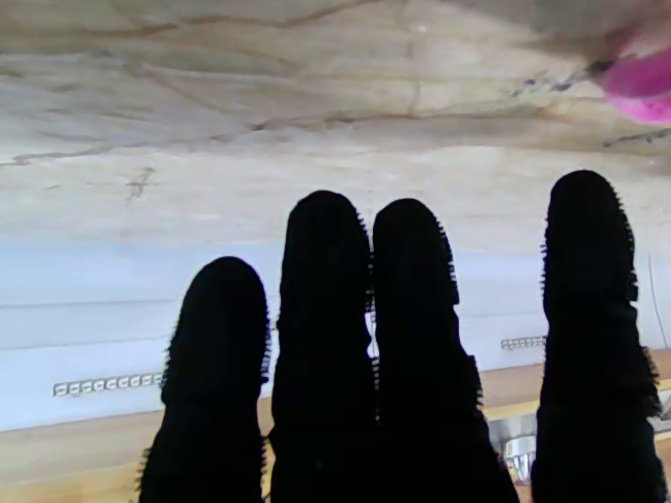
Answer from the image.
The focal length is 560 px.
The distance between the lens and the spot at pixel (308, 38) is 0.100 m.
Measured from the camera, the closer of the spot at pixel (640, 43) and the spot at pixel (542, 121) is the spot at pixel (640, 43).
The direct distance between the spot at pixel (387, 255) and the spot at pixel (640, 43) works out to 0.064 m.
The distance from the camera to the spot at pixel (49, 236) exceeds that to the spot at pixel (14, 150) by 0.193 m.
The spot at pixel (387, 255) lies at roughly 0.115 m from the camera.
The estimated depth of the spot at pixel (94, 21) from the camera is 0.098 m.
